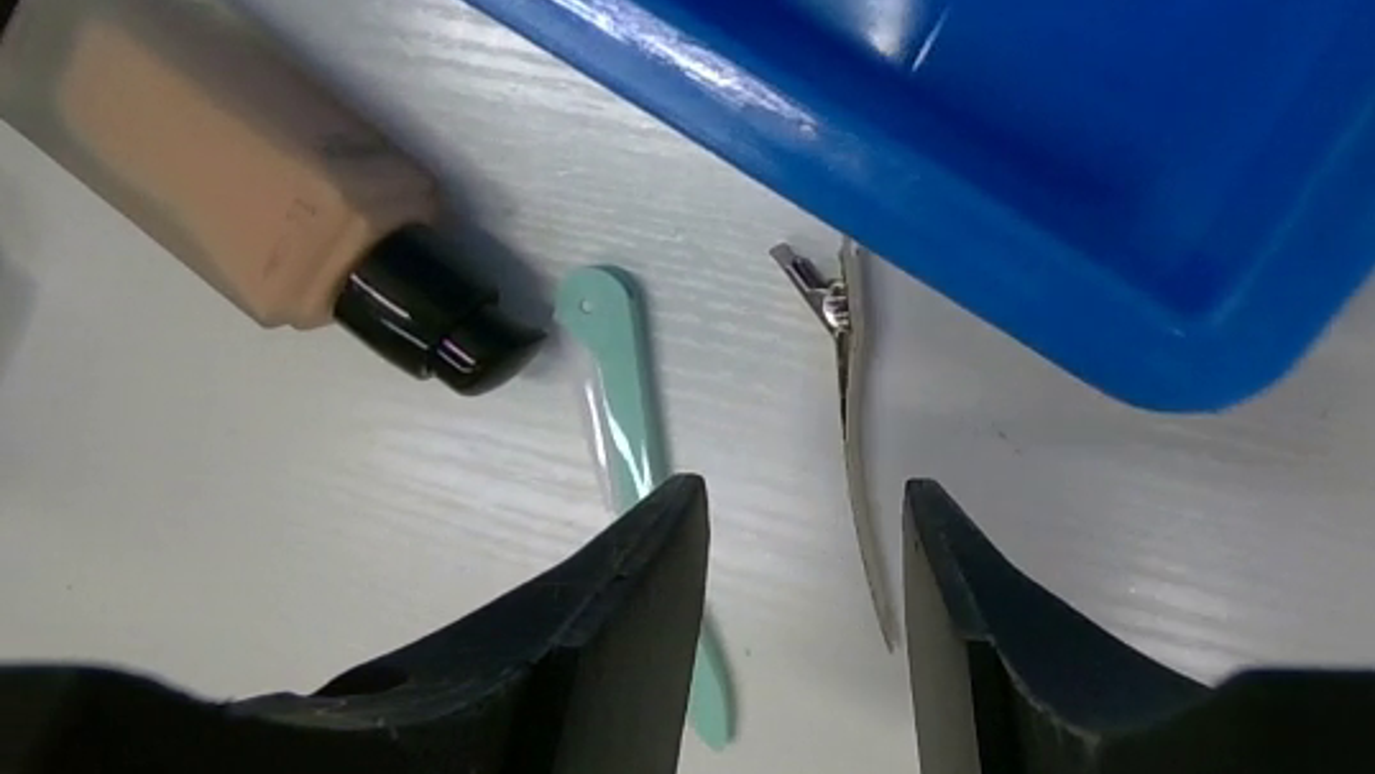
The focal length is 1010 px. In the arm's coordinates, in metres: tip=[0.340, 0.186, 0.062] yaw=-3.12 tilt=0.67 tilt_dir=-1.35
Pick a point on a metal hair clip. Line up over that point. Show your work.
Metal hair clip: at (852, 415)
Where the gripper would land: (849, 418)
Error right in the image ≈ 0.000 m
Error up in the image ≈ 0.001 m
Image right, in the arm's axes = (cos(yaw), sin(yaw)) = (cos(-3.12), sin(-3.12)) = (-1.000, -0.022)
Image up, in the arm's axes = (-sin(yaw), cos(yaw)) = (0.022, -1.000)
Move = error right × image right + error up × image up = 0.000 × (-1.000, -0.022) + 0.001 × (0.022, -1.000) = (0.000, -0.001) m
New position = tip + move = (0.340, 0.186) + (0.000, -0.001) = (0.340, 0.185) m
Distance to move = √(0.000² + (-0.001)²) = 0.001 m
Lined up already (within 0.02 m)? 0.001 < 0.02, so yes
